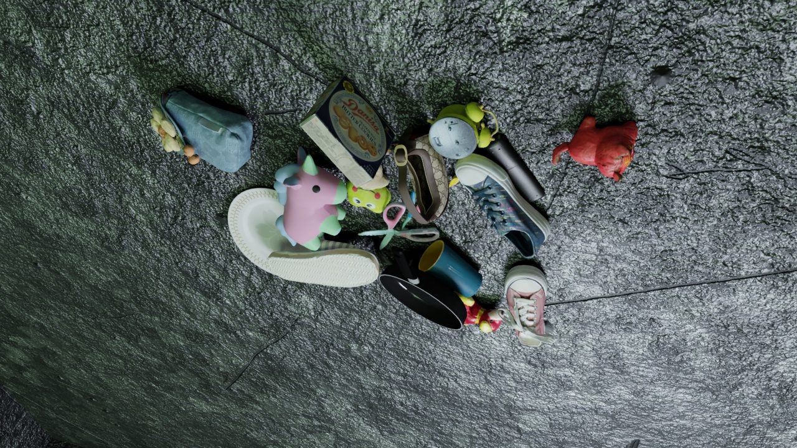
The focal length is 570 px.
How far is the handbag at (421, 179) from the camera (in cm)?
99.4
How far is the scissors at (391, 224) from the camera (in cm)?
116.8
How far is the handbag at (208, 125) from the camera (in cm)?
109.9
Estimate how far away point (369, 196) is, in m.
1.089
